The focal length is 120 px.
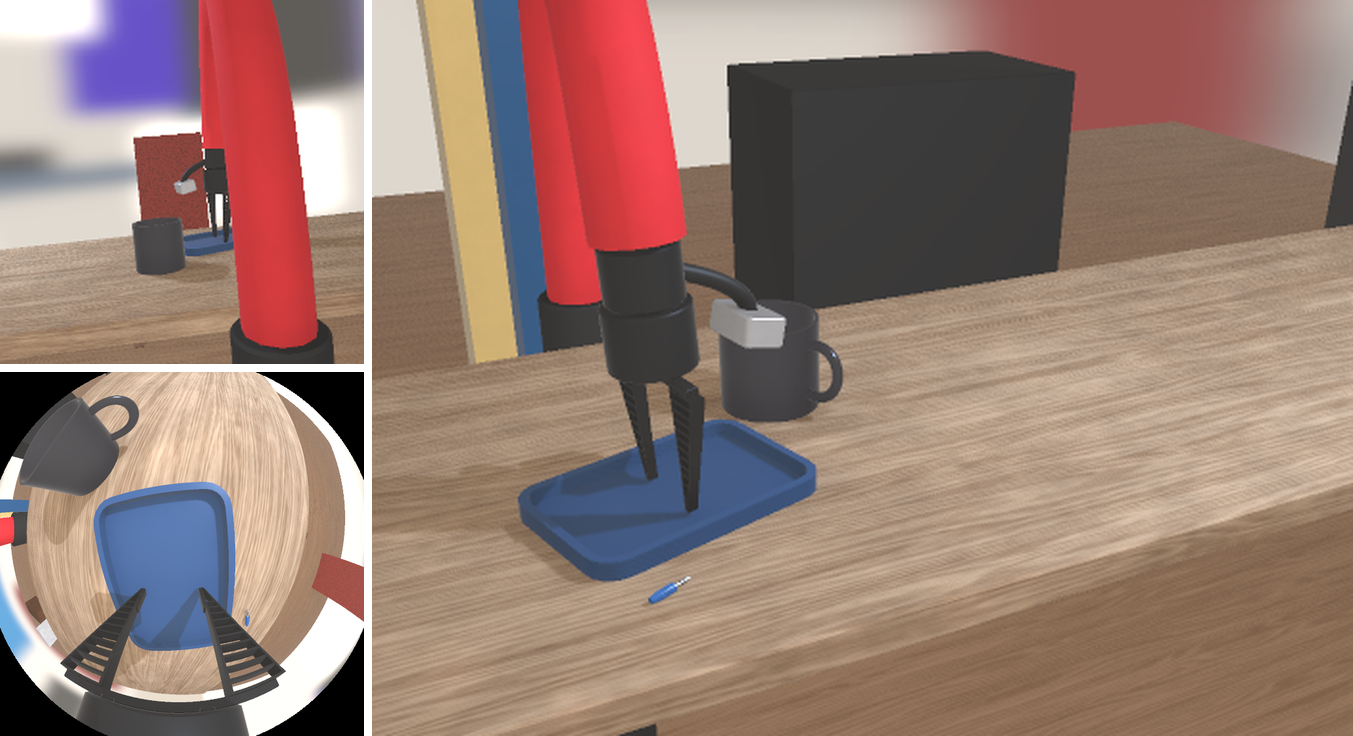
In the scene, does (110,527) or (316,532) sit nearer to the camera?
(110,527)

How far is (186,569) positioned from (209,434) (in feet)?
0.54

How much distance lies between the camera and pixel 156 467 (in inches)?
4.02

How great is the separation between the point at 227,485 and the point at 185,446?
64 millimetres

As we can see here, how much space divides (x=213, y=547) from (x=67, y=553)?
19.1 cm

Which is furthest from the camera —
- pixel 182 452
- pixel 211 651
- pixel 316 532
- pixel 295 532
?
pixel 316 532

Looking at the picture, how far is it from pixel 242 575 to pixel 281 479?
147 mm

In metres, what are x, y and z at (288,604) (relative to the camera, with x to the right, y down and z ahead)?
(1.625, 0.770, 1.252)

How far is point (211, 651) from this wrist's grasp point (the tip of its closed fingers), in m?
0.15

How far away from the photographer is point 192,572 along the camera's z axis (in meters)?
0.12

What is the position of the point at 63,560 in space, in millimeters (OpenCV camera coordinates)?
(-172, 10, 119)

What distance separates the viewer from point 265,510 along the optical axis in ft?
0.38

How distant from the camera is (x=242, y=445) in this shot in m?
0.10

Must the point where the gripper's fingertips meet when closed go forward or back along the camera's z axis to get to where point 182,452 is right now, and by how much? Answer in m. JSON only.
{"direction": "back", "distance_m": 0.025}

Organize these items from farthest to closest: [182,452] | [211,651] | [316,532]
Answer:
[316,532]
[211,651]
[182,452]

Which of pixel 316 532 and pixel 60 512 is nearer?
pixel 60 512

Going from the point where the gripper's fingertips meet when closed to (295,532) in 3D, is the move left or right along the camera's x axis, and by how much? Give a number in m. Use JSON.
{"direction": "right", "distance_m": 0.176}

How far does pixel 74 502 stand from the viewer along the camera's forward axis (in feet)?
0.34

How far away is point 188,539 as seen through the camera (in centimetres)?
11.7

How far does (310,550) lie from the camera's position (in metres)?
1.08

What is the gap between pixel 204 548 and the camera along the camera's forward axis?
0.391ft

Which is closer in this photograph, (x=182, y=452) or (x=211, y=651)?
(x=182, y=452)

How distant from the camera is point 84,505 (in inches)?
4.16

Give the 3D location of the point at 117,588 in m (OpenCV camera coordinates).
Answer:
(-0.073, 0.039, 0.122)

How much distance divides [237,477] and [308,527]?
1.95 meters

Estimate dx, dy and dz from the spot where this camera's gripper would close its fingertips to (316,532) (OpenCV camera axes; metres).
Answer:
(2.091, -0.375, 0.901)

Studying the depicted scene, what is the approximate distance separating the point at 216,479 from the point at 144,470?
0.08m
